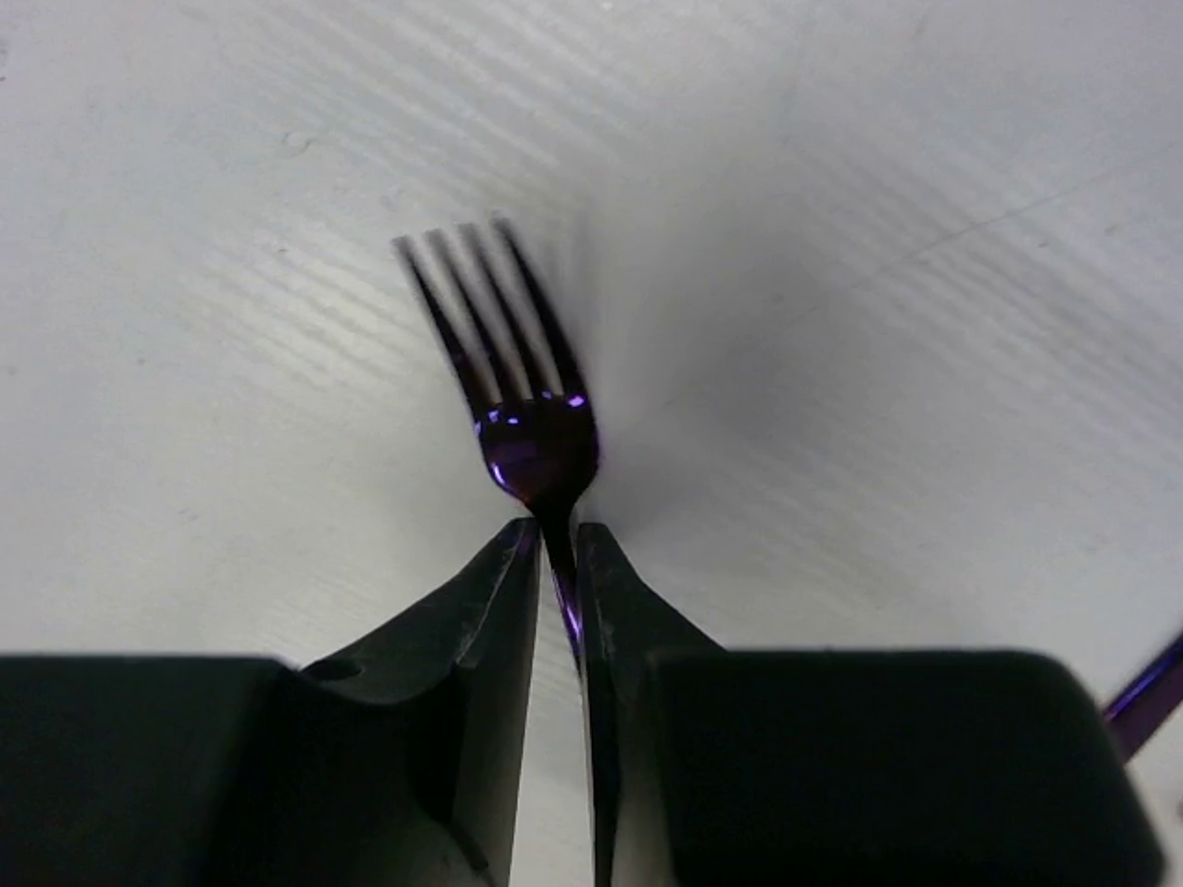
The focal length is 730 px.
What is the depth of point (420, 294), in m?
0.130
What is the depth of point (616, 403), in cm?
13.5
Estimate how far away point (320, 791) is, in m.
0.043
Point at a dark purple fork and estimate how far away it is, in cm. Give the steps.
Location: (536, 425)
Edges: (484, 456), (591, 411)
Span in the image = sqrt((591 - 484)**2 + (456 - 411)**2) = 116 px
Real span ~ 2.2 cm
Distance = focal length * real span / span in the image = 730 * 2.2 / 116 = 13.8 cm
